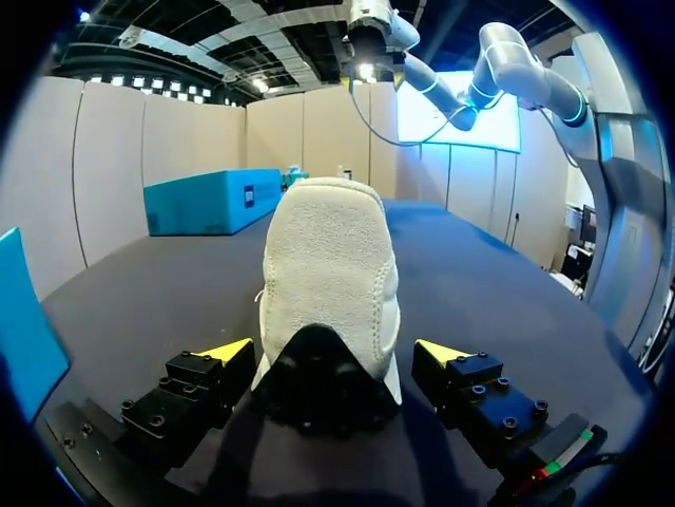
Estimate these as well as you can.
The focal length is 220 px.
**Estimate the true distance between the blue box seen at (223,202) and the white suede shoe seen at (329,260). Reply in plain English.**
approx 43.1 centimetres

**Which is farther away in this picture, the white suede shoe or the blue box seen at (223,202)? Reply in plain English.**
The farther one is the blue box.

